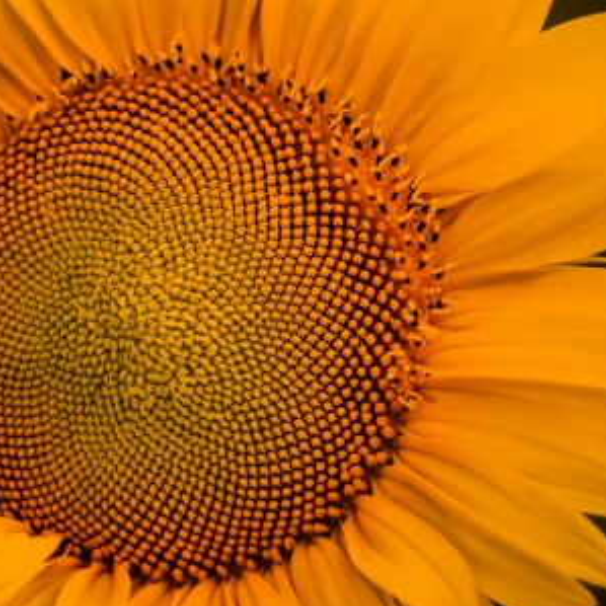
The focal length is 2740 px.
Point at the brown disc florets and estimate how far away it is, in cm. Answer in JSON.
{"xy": [183, 317], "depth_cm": 48.7}
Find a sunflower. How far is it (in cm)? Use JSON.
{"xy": [211, 290], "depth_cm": 48.7}
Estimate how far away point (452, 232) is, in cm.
49.1
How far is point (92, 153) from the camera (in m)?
0.503
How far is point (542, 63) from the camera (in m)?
0.478
